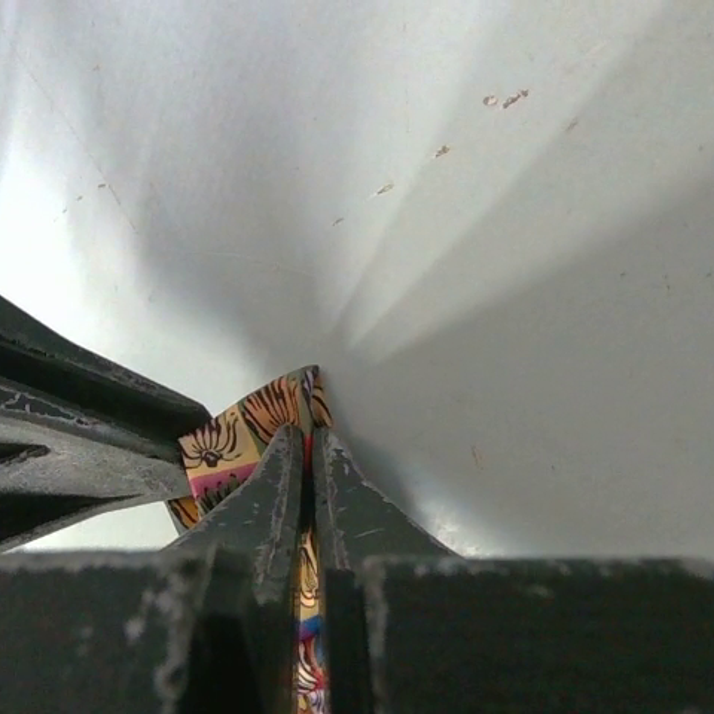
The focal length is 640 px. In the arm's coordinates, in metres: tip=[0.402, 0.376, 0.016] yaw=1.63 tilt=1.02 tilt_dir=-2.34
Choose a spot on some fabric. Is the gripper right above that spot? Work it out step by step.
Fabric: at (223, 446)
Spot straight below the gripper: (335, 426)
Offset right in the picture ≈ -0.010 m
Offset up in the picture ≈ -0.001 m
Picture right, in the arm's axes = (cos(yaw), sin(yaw)) = (cos(1.63), sin(1.63)) = (-0.059, 0.998)
Picture up, in the arm's axes = (-sin(yaw), cos(yaw)) = (-0.998, -0.059)
Move = offset right * picture right + offset up * picture up = -0.010 * (-0.059, 0.998) + (-0.001) * (-0.998, -0.059) = (0.002, -0.010) m
New position = tip + move = (0.402, 0.376) + (0.002, -0.010) = (0.404, 0.366) m
Distance to move = sqrt(0.002^2 + (-0.010)^2) = 0.010 m
Lined up (within 0.02 m)? 0.010 < 0.02, so yes
